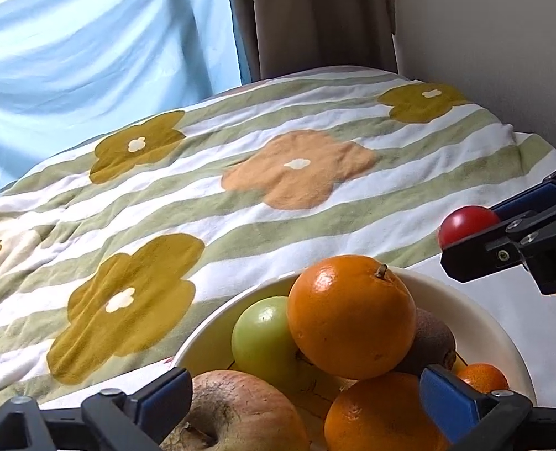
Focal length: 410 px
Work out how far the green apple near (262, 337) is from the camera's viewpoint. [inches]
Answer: Looks like 8.1 inches.
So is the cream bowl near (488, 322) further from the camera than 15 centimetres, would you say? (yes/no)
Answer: Yes.
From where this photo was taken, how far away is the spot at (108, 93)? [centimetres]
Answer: Close to 131.4 centimetres.
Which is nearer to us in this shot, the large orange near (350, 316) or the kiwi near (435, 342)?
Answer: It's the large orange.
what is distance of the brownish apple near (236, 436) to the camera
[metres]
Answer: It's 0.150 metres away.
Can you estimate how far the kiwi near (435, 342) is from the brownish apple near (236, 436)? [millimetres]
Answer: Approximately 113 millimetres.
